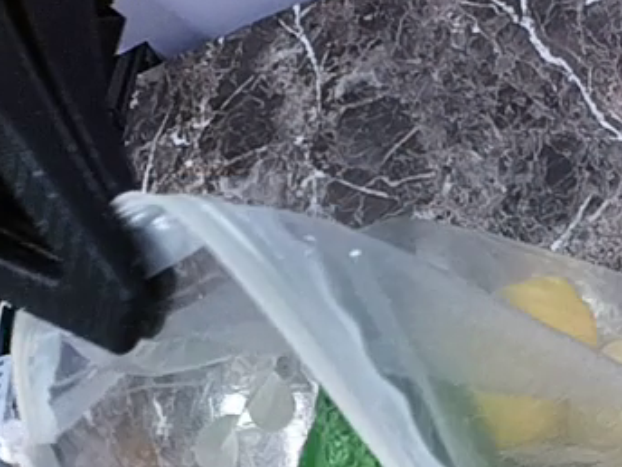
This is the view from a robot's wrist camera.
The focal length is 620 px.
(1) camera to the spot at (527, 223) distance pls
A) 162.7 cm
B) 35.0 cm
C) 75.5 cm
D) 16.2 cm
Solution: B
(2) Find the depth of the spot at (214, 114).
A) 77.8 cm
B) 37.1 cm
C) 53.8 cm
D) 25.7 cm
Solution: C
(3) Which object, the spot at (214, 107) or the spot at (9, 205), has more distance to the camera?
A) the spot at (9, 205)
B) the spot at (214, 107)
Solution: B
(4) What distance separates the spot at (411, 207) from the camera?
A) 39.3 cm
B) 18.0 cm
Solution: A
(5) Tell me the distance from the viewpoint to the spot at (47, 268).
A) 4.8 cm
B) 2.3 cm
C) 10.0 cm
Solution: C
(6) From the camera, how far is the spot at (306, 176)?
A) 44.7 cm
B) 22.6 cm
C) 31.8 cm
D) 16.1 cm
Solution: A
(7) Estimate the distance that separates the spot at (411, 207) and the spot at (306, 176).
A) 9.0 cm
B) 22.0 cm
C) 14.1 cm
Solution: A
